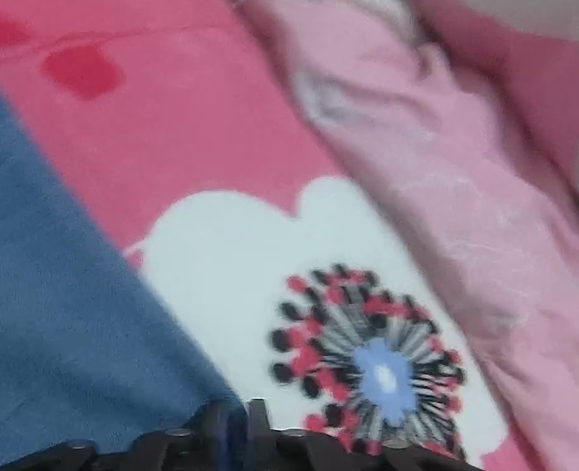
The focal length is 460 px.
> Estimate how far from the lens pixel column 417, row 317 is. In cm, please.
I'd say 25.9 centimeters.
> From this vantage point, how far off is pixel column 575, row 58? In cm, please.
Somewhere near 34.1 centimeters.
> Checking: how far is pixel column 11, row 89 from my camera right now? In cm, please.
Looks like 19.0 centimeters.
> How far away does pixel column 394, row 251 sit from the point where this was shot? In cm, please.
It's roughly 28.2 centimeters from the lens.
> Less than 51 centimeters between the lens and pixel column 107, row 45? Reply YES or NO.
YES
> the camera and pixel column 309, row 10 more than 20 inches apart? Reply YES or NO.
NO
